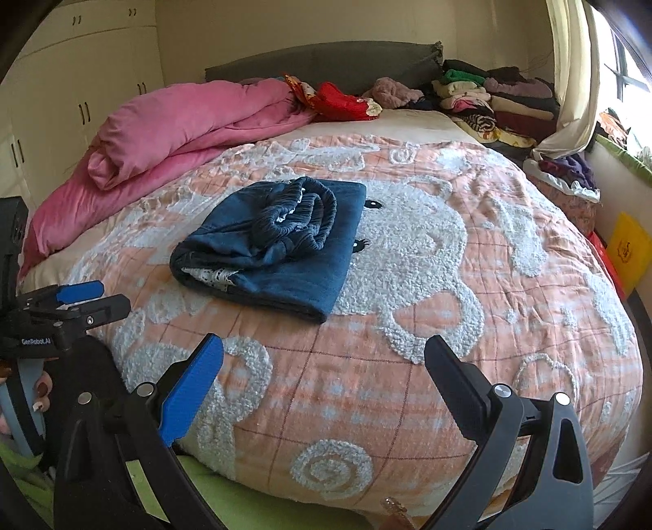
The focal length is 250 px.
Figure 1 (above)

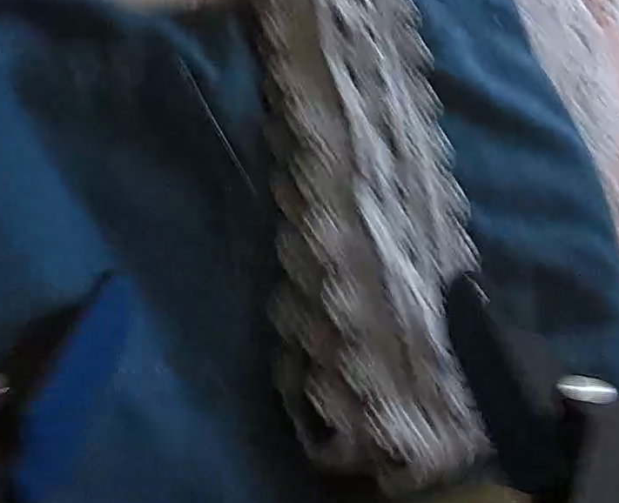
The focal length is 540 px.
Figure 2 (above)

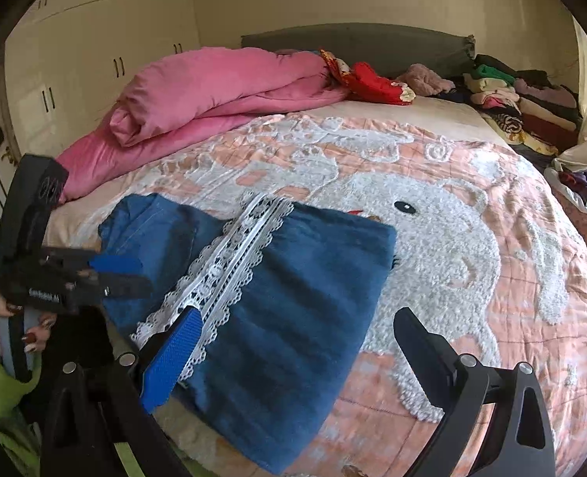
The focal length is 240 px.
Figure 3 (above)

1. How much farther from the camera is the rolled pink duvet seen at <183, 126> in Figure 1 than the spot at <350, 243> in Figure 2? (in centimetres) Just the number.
36.3
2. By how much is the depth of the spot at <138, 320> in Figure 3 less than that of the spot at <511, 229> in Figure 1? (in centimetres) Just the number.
8.4
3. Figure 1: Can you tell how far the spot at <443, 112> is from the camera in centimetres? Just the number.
134.7
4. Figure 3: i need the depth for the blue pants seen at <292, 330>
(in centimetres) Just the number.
16.6
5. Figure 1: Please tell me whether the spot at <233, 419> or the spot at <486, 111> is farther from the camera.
spot at <486, 111>
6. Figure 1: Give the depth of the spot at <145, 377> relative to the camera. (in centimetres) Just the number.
19.3
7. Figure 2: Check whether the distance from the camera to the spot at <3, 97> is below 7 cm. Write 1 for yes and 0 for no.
0
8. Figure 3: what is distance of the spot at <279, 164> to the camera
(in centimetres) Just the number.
40.3
